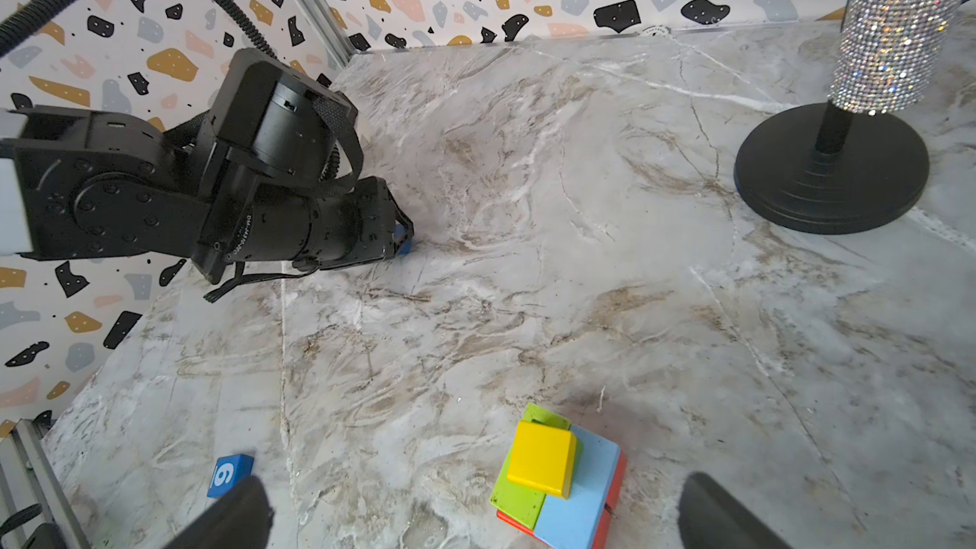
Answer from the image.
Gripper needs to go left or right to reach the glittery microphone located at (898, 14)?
right
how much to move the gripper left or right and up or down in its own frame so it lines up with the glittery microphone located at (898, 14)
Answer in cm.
18.9 centimetres to the right and 9.3 centimetres up
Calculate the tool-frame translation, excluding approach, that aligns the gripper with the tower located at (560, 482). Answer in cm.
4.5 centimetres to the right and 10.2 centimetres down
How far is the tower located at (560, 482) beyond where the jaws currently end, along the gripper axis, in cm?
7.9 centimetres
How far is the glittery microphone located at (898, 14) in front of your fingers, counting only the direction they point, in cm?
14.7 centimetres
